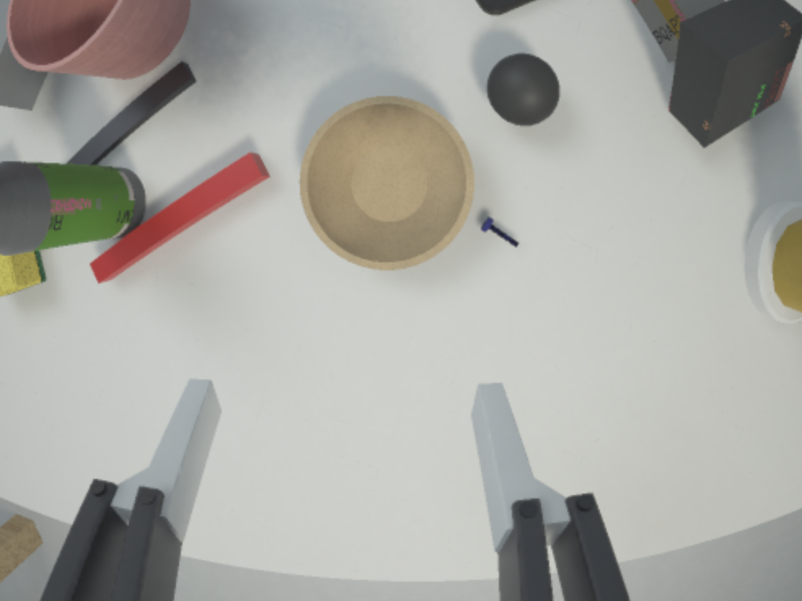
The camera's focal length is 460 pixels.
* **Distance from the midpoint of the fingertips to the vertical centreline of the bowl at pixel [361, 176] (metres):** 0.070
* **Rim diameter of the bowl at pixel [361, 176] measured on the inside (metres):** 0.088
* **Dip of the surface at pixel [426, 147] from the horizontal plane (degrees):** 44
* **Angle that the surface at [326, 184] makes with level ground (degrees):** 47
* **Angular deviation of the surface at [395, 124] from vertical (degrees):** 44
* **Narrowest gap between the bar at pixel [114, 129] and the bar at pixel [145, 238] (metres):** 0.065
